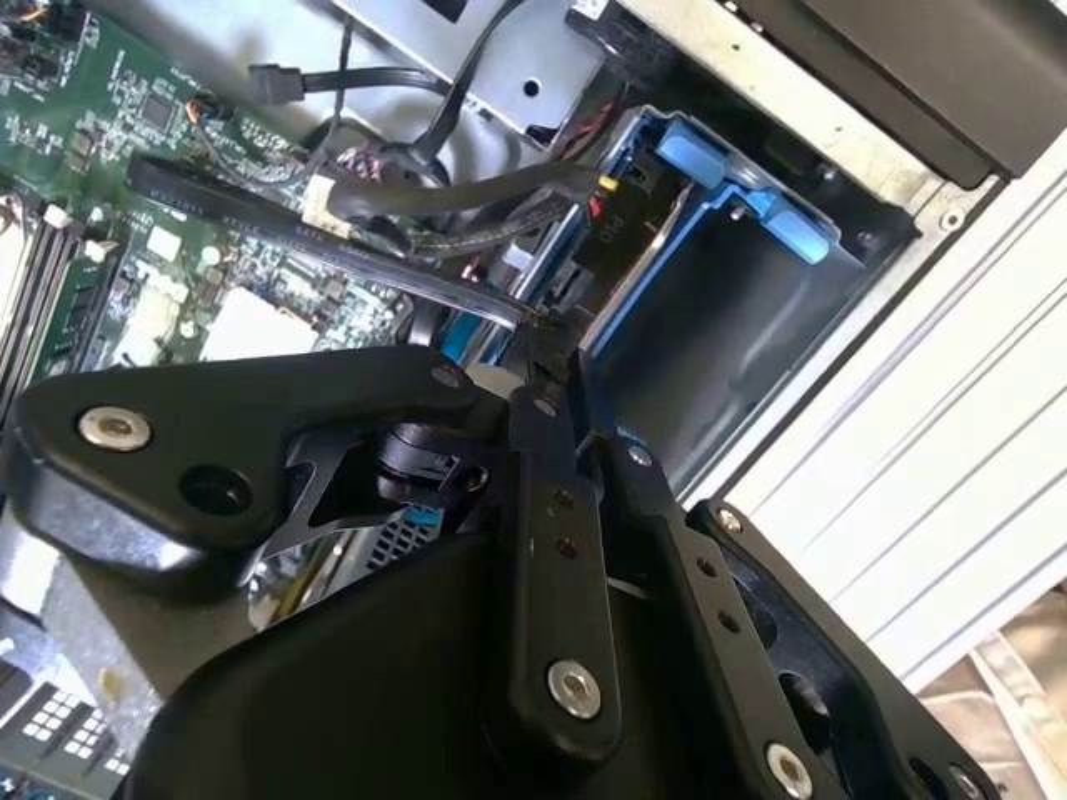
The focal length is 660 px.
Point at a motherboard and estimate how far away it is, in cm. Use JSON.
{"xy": [120, 282], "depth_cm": 31.3}
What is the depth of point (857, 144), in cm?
13.9
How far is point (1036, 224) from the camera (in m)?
0.30
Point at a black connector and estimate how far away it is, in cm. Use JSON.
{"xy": [275, 84], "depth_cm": 24.9}
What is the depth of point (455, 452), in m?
0.11
